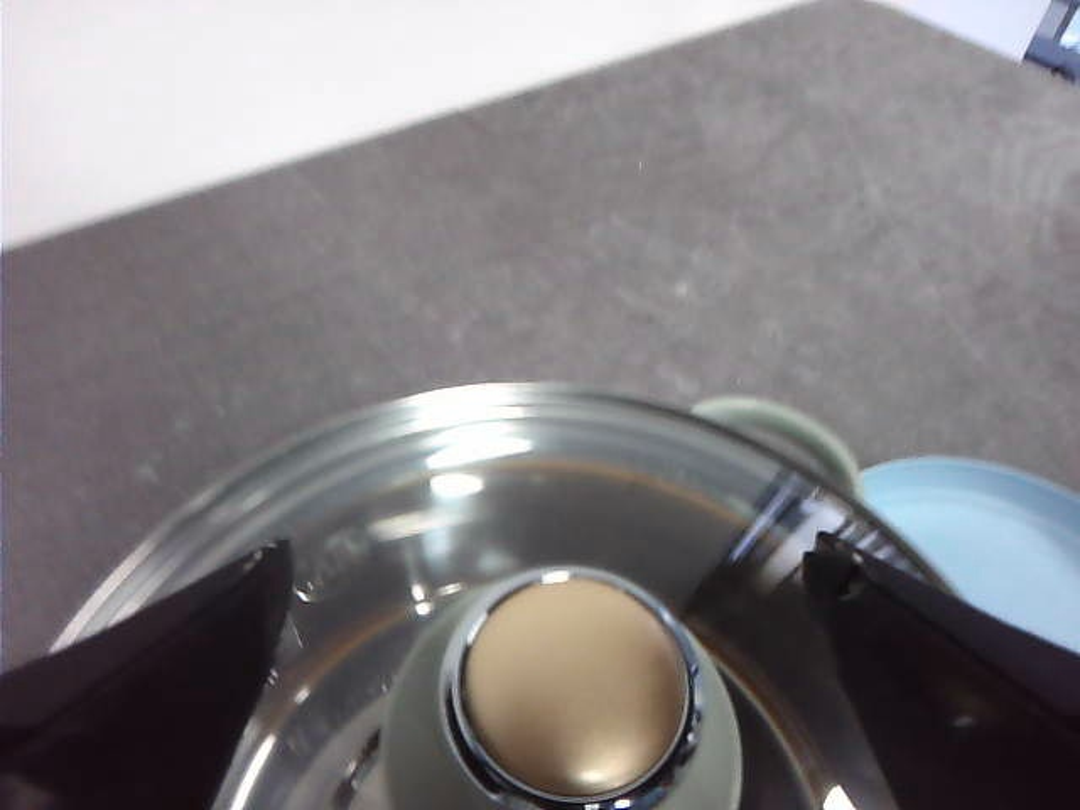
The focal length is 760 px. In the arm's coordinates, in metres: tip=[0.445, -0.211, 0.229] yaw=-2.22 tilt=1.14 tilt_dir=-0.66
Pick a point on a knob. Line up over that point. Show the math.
Knob: at (574, 684)
Going straight down, the gripper lands at: (549, 620)
Offset right in the image ≈ 0.004 m
Offset up in the image ≈ -0.012 m
Image right, in the arm's axes = (cos(yaw), sin(yaw)) = (cos(-2.22), sin(-2.22)) = (-0.605, -0.797)
Image up, in the arm's axes = (-sin(yaw), cos(yaw)) = (0.797, -0.605)
Move = offset right × image right + offset up × image up = 0.004 × (-0.605, -0.797) + (-0.012) × (0.797, -0.605) = (-0.012, 0.004) m
Goal = tip + move = (0.445, -0.211) + (-0.012, 0.004) = (0.433, -0.207) m
Distance to move = √((-0.012)² + 0.004²) = 0.013 m
Already lined up (within 0.02 m)? 0.013 < 0.02, so yes
